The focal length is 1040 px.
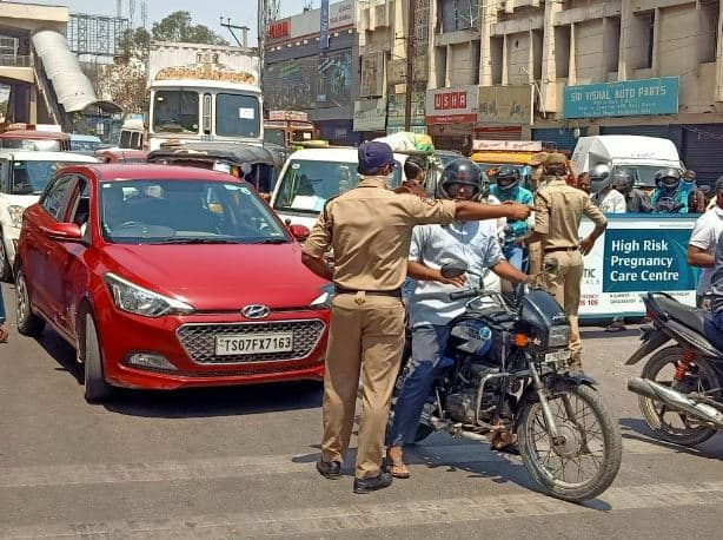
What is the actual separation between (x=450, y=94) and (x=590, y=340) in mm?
30565

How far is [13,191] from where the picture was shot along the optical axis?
1351cm

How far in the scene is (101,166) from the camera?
8633 mm

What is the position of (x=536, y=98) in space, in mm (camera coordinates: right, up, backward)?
(5959, 5839, -35469)

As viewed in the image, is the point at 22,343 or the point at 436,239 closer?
the point at 436,239

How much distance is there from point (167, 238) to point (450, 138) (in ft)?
117

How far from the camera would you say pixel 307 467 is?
19.1 feet

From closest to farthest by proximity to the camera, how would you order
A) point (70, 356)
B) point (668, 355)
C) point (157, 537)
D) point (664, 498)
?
point (157, 537) < point (664, 498) < point (668, 355) < point (70, 356)

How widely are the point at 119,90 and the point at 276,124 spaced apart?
3595 cm

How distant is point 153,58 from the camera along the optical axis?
22.9 metres

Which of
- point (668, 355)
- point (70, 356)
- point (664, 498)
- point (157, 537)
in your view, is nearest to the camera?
point (157, 537)

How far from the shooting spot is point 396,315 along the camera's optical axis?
525 centimetres

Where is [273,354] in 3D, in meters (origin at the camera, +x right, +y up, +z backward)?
(-0.58, -0.55, -6.84)

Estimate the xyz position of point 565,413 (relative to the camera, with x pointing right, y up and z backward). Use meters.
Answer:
(1.04, -0.73, -5.30)

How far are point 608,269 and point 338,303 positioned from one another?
6237 millimetres

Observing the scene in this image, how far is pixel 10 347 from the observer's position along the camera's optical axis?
9062 mm

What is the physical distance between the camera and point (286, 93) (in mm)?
60906

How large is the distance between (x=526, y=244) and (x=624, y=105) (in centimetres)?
2258

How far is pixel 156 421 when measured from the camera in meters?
6.75

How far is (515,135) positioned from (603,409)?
3311 cm

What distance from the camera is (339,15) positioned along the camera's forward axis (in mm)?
52625

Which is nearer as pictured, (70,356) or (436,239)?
(436,239)

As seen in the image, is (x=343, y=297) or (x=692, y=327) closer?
(x=343, y=297)
